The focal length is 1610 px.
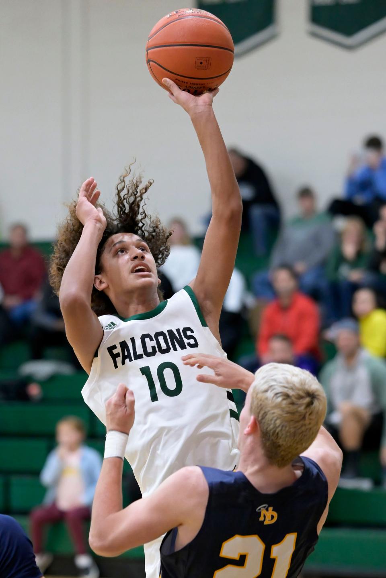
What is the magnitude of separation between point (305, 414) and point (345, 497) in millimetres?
9275

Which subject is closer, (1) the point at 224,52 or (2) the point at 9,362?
(1) the point at 224,52

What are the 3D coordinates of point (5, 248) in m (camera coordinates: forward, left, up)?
(21.86, 2.55, 0.56)

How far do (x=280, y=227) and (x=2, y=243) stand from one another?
14.7ft

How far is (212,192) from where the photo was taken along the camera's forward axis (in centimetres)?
566

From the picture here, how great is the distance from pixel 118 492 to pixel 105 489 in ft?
0.16

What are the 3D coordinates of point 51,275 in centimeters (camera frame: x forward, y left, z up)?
(617, 54, 5)

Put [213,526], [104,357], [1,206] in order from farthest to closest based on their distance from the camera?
[1,206] → [104,357] → [213,526]

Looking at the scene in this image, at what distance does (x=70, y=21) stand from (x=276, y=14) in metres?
3.16

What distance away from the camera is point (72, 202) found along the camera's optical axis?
6062mm

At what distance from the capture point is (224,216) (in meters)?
5.52

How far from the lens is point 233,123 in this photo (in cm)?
2136

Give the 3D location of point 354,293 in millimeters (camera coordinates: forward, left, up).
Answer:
(15523, -1565, -45)

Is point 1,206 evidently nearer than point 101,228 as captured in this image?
No

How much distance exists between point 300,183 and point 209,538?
16.7 m

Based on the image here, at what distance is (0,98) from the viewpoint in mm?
23094

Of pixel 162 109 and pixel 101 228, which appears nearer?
pixel 101 228

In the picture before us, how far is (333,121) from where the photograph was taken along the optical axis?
20.6m

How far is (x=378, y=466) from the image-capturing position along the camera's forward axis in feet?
45.4

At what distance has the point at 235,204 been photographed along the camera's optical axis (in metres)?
5.53

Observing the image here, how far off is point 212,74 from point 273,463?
2015mm

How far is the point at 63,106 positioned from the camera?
22.6 metres

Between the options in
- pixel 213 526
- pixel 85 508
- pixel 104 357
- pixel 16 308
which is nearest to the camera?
pixel 213 526
